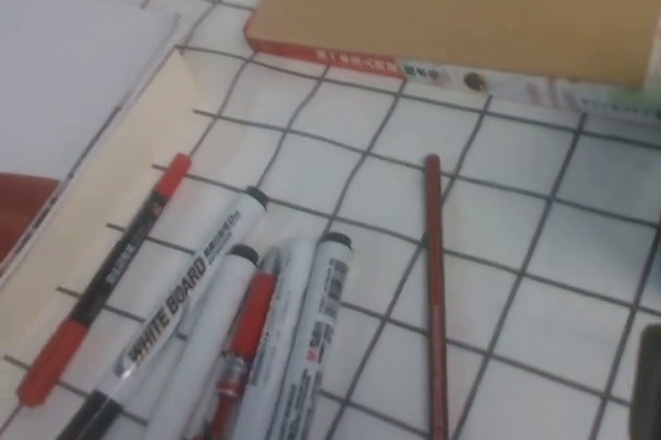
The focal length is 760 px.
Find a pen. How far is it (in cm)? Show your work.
Position in the image: (66, 340)
Endpoints: (23, 405), (184, 154)
Apparent span = √((184 - 23)² + (405 - 154)²) = 298 px
True span ≈ 14.4 cm
Distance = focal length × true span / apparent span = 760 × 14.4 / 298 = 36.7 cm
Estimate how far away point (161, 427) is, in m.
0.312
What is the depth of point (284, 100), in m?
0.418
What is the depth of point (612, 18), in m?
0.366
